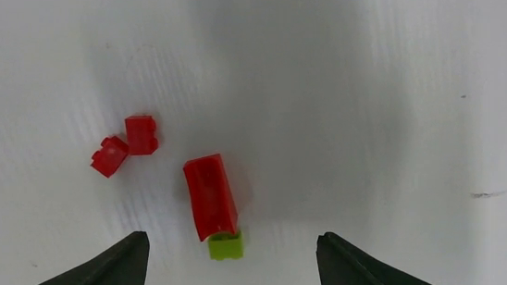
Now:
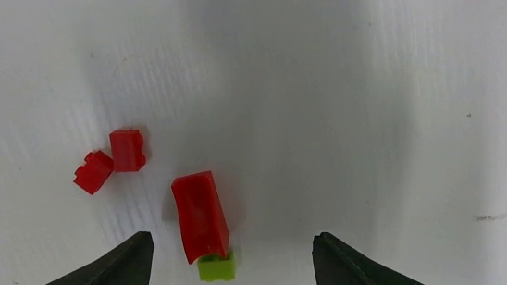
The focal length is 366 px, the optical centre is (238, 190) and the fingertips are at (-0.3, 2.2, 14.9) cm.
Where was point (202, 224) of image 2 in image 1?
[212, 204]
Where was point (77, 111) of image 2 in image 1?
[90, 100]
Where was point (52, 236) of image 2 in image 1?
[70, 218]
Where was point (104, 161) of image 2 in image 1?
[119, 145]
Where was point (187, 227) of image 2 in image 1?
[198, 207]
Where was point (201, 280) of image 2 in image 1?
[211, 258]
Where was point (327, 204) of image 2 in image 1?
[328, 184]
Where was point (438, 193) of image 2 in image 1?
[435, 172]
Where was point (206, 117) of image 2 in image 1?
[215, 103]
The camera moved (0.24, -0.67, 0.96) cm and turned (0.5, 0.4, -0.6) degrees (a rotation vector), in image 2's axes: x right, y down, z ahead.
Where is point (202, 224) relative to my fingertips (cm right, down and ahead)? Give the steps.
Match in image 1: (212, 204)
Lens distortion: small
With the camera's turn undone = (212, 204) rotated by (-0.5, -0.4, 0.6) degrees = (209, 207)
Disparity in y = 207 - 224 = -17 px
Pixels from centre = 207 - 190 = 17 px
Depth = (focal length · move down - pixels from centre · move ahead) / disparity = (366 · (-0.67) - 17 · 0.96) / (-17) = (-245.22 - 16.32) / (-17) = -261.54 / (-17) = 15.4 cm
Right of the camera = (x - centre x) · depth / focal length = (202 - 238) · 15.4 / 366 = -1.5 cm
Down from the camera = (y - centre y) · depth / focal length = (224 - 190) · 15.4 / 366 = 1.4 cm
From the fingertips = (right, down, depth) - fingertips = (-1.5, 1.4, 15.4) - (-0.3, 2.2, 14.9) = (-1.2, -0.8, 0.5) cm
Between the fingers? maybe
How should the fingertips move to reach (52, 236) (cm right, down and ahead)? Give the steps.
Match in image 1: (70, 218)
Lens distortion: small
With the camera's turn undone = (70, 218) rotated by (-0.5, -0.4, 0.6) degrees = (66, 220)
Disparity in y = 220 - 236 = -16 px
Pixels from centre = 220 - 190 = 30 px
Depth = (focal length · move down - pixels from centre · move ahead) / disparity = (366 · (-0.67) - 30 · 0.96) / (-16) = (-245.22 - 28.8) / (-16) = -274.02 / (-16) = 17.1 cm
Right of the camera = (x - centre x) · depth / focal length = (52 - 238) · 17.1 / 366 = -8.7 cm
Down from the camera = (y - centre y) · depth / focal length = (236 - 190) · 17.1 / 366 = 2.1 cm
From the fingertips = (right, down, depth) - fingertips = (-8.7, 2.1, 17.1) - (-0.3, 2.2, 14.9) = (-8.4, -0.1, 2.2) cm
Between the fingers? no
